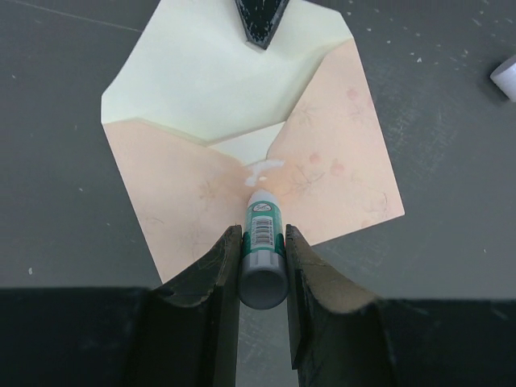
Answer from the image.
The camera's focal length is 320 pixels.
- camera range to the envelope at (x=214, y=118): 19 centimetres.
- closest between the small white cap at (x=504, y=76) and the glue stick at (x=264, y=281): The glue stick.
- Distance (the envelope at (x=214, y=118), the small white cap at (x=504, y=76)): 17 centimetres.
